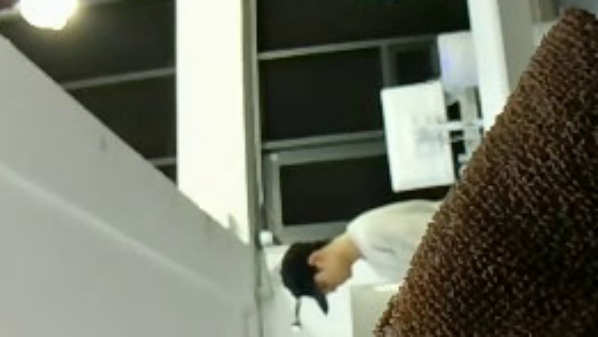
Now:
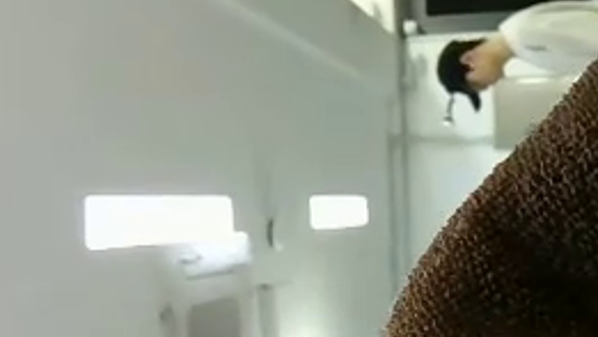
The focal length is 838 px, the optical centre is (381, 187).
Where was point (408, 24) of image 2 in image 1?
[264, 234]
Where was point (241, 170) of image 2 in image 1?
out of view
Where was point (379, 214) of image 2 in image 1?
out of view
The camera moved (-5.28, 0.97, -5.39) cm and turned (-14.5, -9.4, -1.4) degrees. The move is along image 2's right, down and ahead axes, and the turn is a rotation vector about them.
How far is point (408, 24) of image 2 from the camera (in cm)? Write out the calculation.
Match in image 1: (264, 234)
Lens distortion: small
Corrected for the turn = (264, 234) rotated by (14.5, 9.4, 1.4) degrees = (404, 19)
Disparity in y = 19 − 24 = -5 px, too small to triangulate
Depth by eye ≈ 627.6 cm
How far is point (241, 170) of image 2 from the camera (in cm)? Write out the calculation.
Match in image 1: out of view, so can't triangulate
Depth by eye ≈ 370.9 cm
